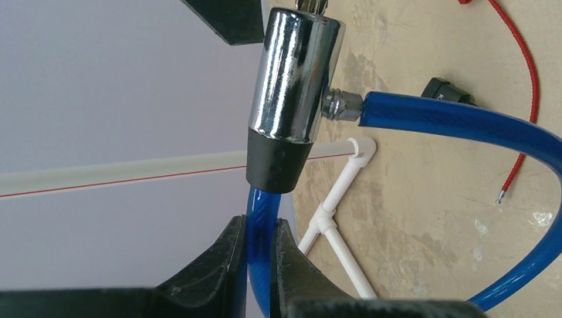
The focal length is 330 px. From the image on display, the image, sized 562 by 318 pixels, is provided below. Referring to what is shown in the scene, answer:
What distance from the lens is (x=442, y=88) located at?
41.3 centimetres

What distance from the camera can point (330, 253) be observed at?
683 millimetres

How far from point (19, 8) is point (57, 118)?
212 mm

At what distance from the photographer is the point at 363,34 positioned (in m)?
0.557

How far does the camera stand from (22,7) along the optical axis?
0.617m

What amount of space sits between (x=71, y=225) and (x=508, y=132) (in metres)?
0.701

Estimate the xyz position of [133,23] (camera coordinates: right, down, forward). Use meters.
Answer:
(-0.313, -0.287, 0.708)

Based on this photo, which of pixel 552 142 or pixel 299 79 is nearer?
pixel 299 79

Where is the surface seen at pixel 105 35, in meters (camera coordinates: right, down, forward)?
(-0.359, -0.252, 0.679)

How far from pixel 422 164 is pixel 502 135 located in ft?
1.251

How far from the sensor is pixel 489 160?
1.291ft

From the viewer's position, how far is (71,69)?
25.30 inches

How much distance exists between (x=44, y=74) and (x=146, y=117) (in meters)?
0.193

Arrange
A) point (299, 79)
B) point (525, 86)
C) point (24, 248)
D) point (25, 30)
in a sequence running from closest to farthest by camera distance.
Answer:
point (299, 79), point (525, 86), point (24, 248), point (25, 30)

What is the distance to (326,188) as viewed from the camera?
68.3cm

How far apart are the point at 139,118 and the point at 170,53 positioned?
0.540 feet

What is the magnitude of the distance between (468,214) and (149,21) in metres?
0.710

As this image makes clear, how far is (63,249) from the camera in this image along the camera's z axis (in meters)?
0.603

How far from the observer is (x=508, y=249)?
0.380 meters

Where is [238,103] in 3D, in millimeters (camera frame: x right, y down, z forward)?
(-103, -132, 804)

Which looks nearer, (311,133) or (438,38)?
(311,133)

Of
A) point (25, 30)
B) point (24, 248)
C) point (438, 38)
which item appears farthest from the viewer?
point (25, 30)

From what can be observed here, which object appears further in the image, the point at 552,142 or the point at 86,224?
the point at 86,224
